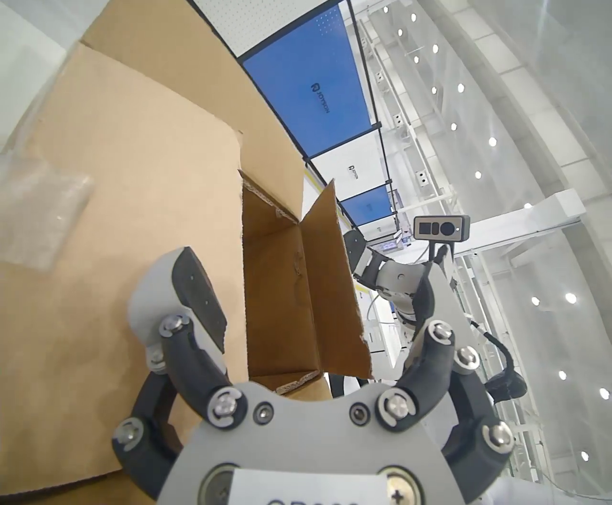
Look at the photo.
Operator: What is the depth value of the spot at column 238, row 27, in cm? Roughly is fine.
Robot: Close to 171 cm.
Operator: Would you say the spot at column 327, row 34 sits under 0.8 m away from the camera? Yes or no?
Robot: no
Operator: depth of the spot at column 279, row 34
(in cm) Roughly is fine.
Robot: 181 cm or so.
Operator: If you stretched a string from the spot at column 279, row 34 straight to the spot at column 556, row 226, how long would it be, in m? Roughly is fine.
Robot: 6.21 m
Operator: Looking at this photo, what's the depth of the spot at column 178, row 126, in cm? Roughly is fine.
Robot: That's 18 cm.
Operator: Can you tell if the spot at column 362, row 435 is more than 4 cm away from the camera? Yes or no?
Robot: yes
